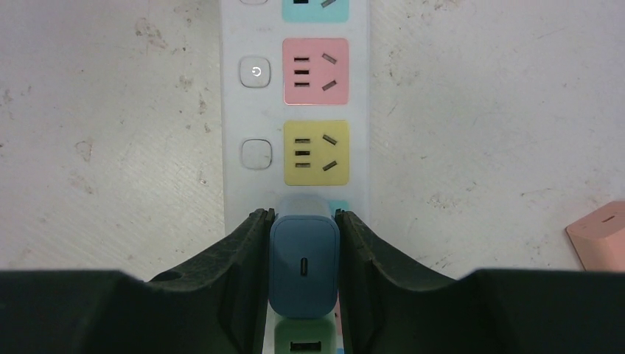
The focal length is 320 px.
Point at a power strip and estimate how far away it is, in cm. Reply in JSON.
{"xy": [293, 40], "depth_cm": 16.3}
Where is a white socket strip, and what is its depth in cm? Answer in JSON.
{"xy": [256, 112], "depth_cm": 16.5}
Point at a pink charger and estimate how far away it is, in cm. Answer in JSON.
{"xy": [595, 232], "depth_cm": 19.2}
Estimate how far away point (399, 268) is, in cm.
7.9
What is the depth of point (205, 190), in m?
0.197
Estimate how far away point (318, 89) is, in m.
0.164
